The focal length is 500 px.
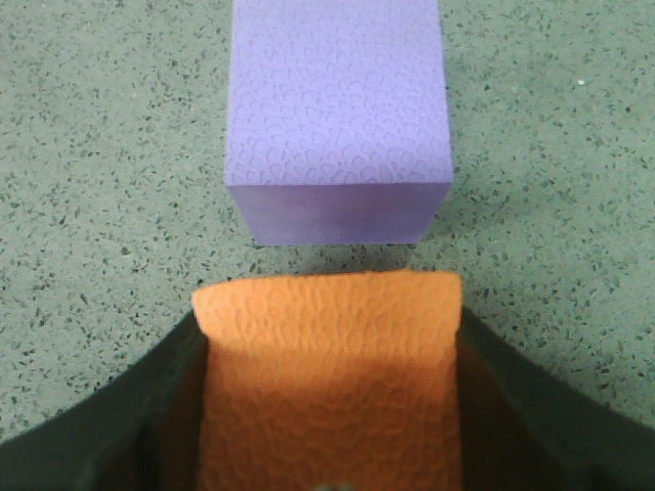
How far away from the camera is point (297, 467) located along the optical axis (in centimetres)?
9.3

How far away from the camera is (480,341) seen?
9.6 cm

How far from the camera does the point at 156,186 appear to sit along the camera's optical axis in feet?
0.644

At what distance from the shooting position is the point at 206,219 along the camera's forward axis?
0.628ft

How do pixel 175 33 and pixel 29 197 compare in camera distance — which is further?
pixel 175 33

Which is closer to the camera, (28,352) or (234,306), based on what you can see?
(234,306)

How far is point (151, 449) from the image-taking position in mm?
74

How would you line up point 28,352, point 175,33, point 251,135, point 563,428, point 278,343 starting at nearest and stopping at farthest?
point 563,428
point 278,343
point 251,135
point 28,352
point 175,33

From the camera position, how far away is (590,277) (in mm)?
181

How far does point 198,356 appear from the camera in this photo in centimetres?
9.4

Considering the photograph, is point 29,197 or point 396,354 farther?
point 29,197

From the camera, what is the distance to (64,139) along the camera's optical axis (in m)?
0.204

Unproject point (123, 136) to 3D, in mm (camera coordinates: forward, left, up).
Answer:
(203, 83, 35)

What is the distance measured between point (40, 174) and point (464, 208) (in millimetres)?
166

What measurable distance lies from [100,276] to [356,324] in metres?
0.124

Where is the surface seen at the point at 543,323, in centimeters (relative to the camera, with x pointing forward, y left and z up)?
(17.6, -7.5, -3.5)

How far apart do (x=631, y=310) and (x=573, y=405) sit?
0.402ft

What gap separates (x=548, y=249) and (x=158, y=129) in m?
0.158

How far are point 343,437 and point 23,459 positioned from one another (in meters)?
0.053

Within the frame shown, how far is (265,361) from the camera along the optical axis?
98 millimetres

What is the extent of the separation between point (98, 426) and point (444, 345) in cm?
6.2

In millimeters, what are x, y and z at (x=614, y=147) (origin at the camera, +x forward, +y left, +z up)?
(197, -111, 29)

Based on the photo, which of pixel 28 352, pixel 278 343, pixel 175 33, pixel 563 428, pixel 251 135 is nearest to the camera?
pixel 563 428
